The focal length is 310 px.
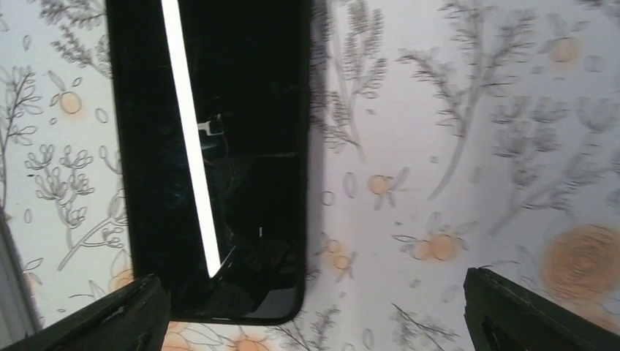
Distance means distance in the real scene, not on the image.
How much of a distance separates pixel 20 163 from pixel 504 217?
0.217m

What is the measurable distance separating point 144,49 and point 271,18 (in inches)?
2.12

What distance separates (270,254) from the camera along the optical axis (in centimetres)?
14.3

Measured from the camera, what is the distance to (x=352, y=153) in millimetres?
134

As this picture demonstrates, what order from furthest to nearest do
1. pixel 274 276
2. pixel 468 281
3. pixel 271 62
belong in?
pixel 274 276
pixel 271 62
pixel 468 281

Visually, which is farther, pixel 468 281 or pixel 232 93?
pixel 232 93

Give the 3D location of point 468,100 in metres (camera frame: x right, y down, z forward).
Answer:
(0.064, -0.032, 0.128)

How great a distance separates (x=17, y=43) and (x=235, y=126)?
9.5cm

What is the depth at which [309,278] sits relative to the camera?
148mm

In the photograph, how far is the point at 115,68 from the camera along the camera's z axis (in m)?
0.128

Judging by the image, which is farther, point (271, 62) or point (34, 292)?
point (34, 292)

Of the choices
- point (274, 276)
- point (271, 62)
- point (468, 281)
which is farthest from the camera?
point (274, 276)

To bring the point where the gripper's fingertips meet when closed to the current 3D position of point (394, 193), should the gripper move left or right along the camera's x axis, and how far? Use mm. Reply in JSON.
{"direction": "right", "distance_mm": 34}

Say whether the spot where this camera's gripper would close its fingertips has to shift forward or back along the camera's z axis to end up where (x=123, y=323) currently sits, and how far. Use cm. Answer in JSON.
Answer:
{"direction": "back", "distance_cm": 1.9}

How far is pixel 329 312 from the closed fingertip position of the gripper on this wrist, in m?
0.065

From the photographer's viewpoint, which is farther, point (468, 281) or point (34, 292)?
point (34, 292)

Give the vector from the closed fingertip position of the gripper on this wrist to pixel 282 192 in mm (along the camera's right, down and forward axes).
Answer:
(-15, -28, 43)

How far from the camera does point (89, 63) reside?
12.9 cm

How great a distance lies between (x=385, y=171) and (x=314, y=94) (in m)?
0.044

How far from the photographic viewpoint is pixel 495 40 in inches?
4.84

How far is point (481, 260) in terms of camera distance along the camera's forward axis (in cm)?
14.4

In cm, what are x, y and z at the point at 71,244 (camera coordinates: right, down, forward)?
(-11.3, 3.1, 14.7)

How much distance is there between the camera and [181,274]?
5.72 inches

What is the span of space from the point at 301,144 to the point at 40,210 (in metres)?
0.125

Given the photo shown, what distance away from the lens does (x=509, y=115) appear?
0.424ft

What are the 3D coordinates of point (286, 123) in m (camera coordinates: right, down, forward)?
(-0.010, -0.022, 0.129)

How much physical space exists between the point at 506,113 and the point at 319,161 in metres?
0.080
